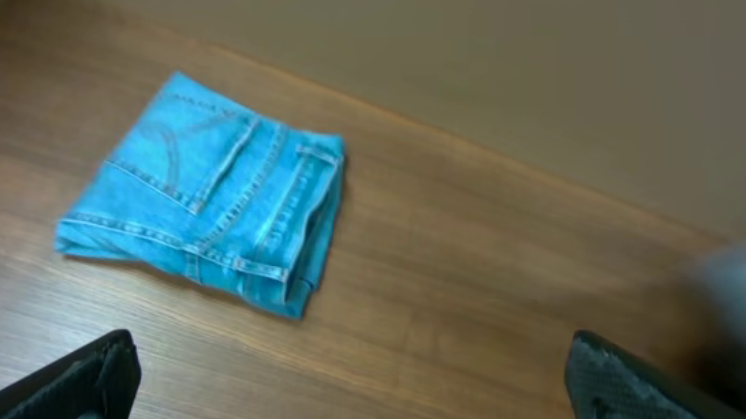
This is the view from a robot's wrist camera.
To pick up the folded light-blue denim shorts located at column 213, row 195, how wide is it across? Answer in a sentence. It's about 9.6 inches across.
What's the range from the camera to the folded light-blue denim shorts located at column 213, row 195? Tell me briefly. 17.8 inches or so.
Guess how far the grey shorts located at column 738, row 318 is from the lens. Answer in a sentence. It's 23.3 inches away.
